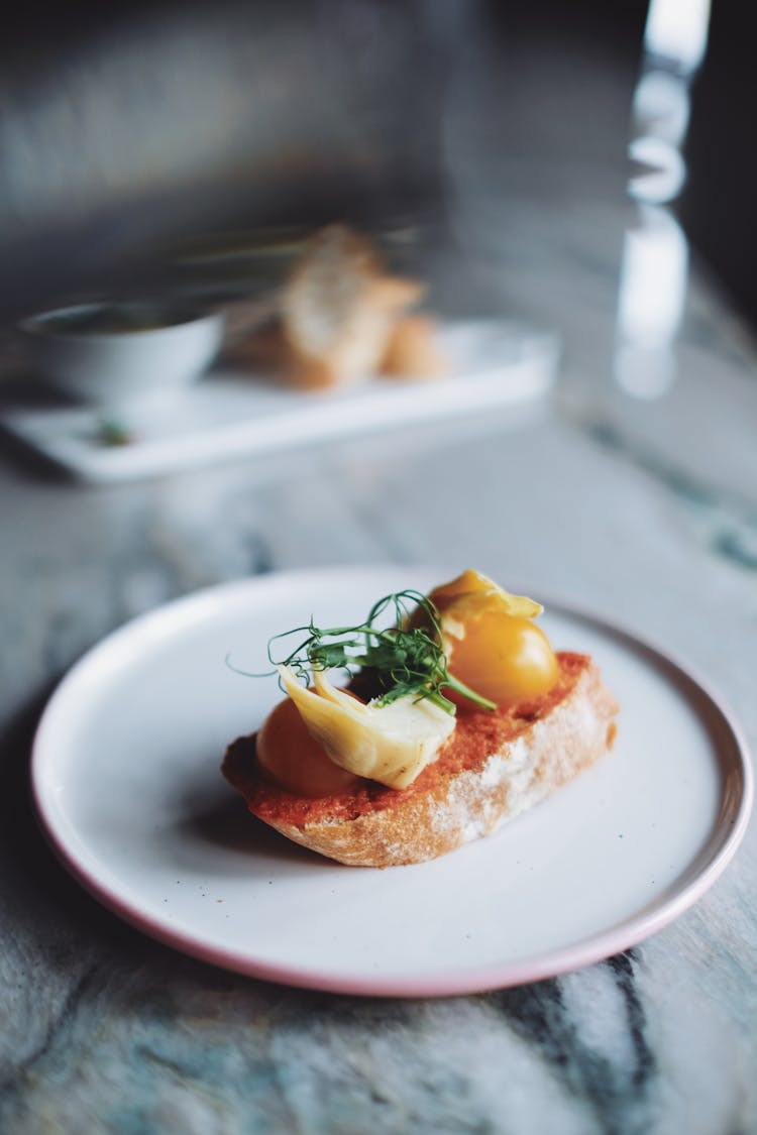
| camera-to-small white bowl at pixel <123, 350> distance | 28.6 in |
| camera-to-toasted bread slice at pixel <450, 782> distance | 17.6 in |
| camera-to-artichoke heart at pixel <371, 729> distance | 16.9 in |
